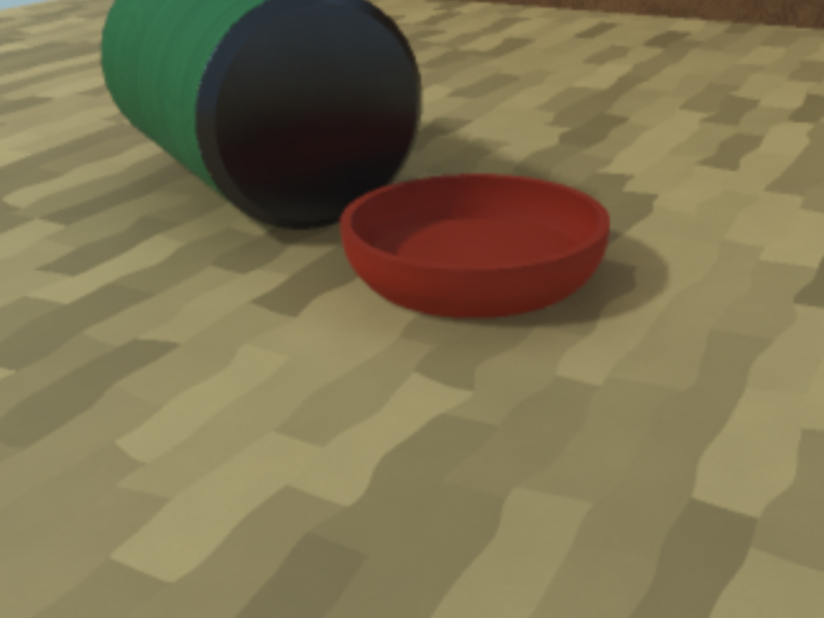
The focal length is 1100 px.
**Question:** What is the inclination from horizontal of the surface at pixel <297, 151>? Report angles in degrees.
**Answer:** 90

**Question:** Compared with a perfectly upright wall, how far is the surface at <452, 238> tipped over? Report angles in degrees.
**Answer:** 90

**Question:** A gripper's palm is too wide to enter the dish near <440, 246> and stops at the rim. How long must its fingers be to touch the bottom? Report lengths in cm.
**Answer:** 1.2

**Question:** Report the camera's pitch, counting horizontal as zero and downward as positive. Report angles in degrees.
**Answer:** 25

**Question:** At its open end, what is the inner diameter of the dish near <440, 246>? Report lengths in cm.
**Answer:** 6.9

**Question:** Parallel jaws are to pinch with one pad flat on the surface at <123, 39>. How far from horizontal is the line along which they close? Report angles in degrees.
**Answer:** 21

